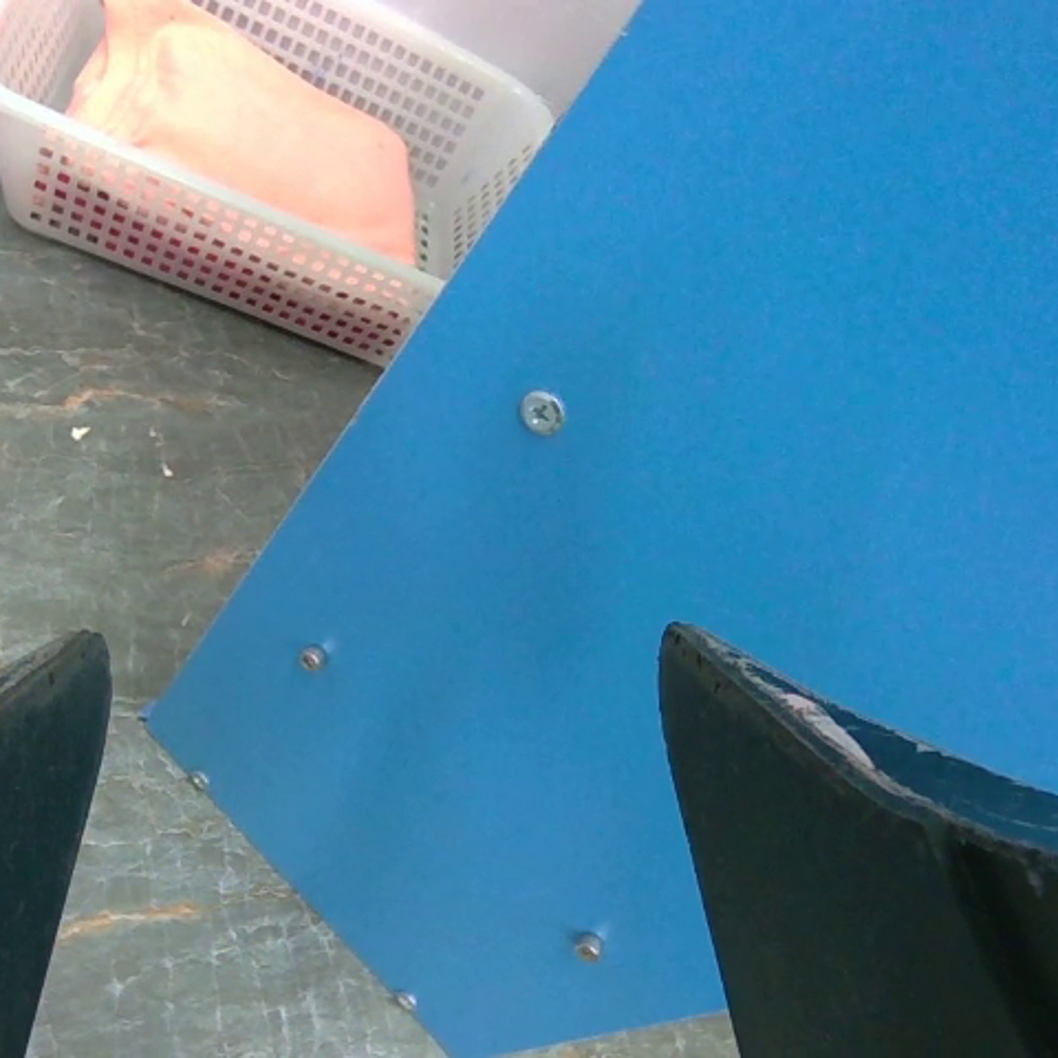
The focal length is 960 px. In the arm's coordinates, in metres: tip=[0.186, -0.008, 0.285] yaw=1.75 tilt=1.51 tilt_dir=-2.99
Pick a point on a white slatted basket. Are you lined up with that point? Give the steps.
White slatted basket: pixel (106, 199)
Where the gripper would land if lowered vertically: (62, 978)
Offset right in the image ~ -0.056 m, ignoring height (the point only appears right of the landing spot because of the viewpoint)
Offset up in the image ~ 0.362 m
Image right, in the arm's axes = (cos(yaw), sin(yaw)) = (cos(1.75), sin(1.75)) = (-0.178, 0.984)
Image up, in the arm's axes = (-sin(yaw), cos(yaw)) = (-0.984, -0.178)
Move = offset right * image right + offset up * image up = -0.056 * (-0.178, 0.984) + 0.362 * (-0.984, -0.178) = (-0.346, -0.120) m
Goal = tip + move = (0.186, -0.008) + (-0.346, -0.120) = (-0.160, -0.128) m
Length of the move = sqrt((-0.346)**2 + (-0.120)**2) = 0.366 m
Lined up (within 0.02 m)? 0.366 >= 0.02, so no
